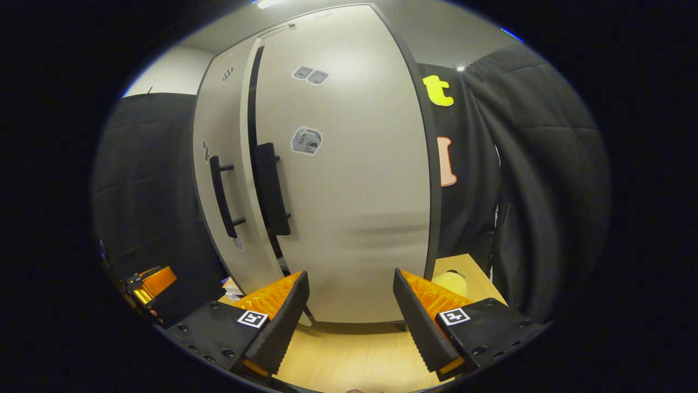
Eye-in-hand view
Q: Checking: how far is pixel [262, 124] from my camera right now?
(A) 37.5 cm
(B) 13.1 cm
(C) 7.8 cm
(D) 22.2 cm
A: (D)
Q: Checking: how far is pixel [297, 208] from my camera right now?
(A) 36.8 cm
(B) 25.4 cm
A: (B)
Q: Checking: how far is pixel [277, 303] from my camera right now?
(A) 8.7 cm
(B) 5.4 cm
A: (A)
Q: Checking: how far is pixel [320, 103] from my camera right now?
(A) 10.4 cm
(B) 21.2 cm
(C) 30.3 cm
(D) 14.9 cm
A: (B)
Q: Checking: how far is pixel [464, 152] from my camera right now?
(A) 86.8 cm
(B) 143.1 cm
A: (A)
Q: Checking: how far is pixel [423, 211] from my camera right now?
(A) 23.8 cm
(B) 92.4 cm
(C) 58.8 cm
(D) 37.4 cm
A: (A)
